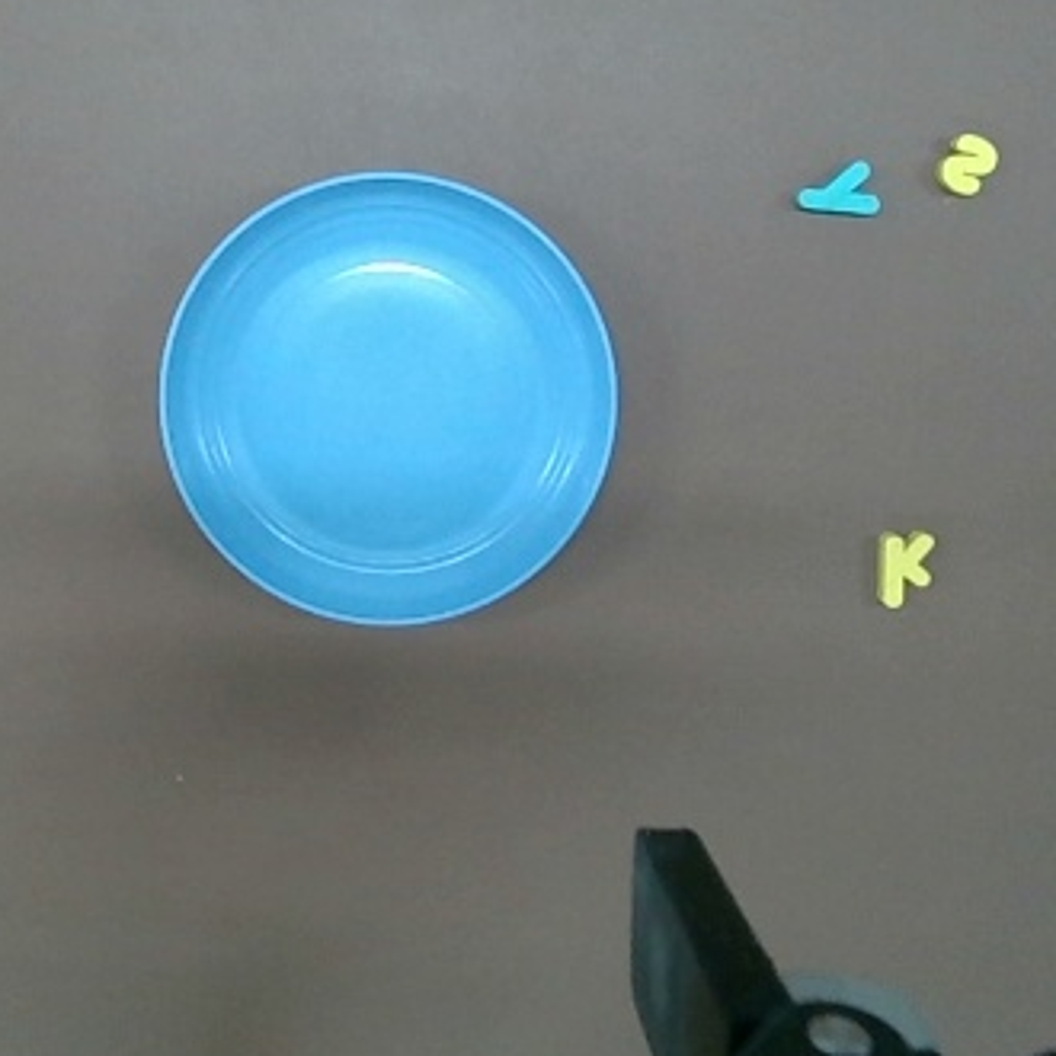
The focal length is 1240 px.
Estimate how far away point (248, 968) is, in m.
0.59
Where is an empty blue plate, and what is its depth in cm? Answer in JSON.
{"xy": [392, 398], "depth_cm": 55.3}
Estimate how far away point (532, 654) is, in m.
0.57
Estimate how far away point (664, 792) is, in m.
0.57
